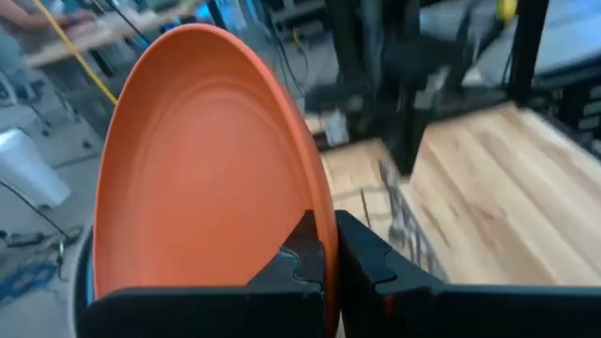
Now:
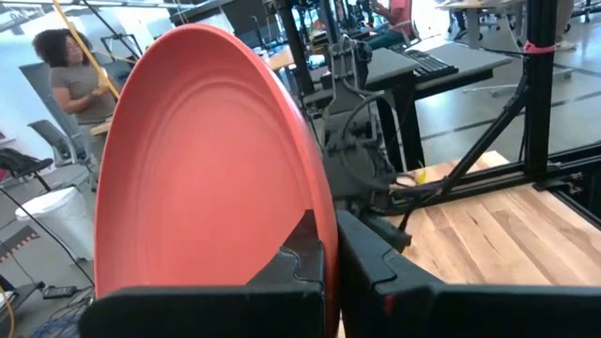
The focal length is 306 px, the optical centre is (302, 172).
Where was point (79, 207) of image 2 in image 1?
[30, 152]
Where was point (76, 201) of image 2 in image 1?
[25, 146]
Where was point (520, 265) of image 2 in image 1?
[500, 184]
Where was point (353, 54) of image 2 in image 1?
out of view
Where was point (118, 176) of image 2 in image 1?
moved
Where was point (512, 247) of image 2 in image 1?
[492, 167]
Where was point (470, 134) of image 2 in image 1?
hidden
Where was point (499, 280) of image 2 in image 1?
[479, 199]
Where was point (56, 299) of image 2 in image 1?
[23, 246]
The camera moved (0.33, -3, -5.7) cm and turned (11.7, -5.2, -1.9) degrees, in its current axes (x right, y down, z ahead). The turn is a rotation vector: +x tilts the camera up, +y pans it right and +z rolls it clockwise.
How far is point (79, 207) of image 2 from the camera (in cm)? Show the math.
In image 1: (30, 152)
Lens distortion: small
Without the rotation = (30, 152) rotated by (-11.7, 5.2, 1.9) degrees = (75, 206)
Disparity in x = 75 - 79 = -4 px, too small to triangulate
Depth by eye ≈ 257.3 cm
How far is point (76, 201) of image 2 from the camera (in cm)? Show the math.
In image 1: (25, 146)
Lens distortion: small
Without the rotation = (25, 146) rotated by (-11.7, 5.2, 1.9) degrees = (72, 200)
Disparity in x = 72 - 76 = -4 px, too small to triangulate
Depth by eye ≈ 255.2 cm
